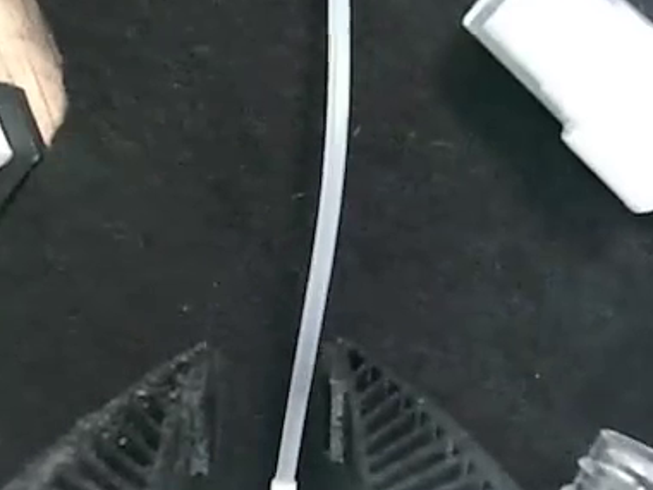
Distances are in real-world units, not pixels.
direct distance the spot at pixel <11, 361>–the spot at pixel <561, 361> = 4 in
depth at the spot at pixel <561, 361> = 5 in
sensor-to-spot at pixel <590, 330> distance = 5 in
depth of the spot at pixel <191, 64> = 5 in
the spot at pixel <11, 361> distance to camera = 5 in
the spot at pixel <272, 159> distance from lens = 5 in
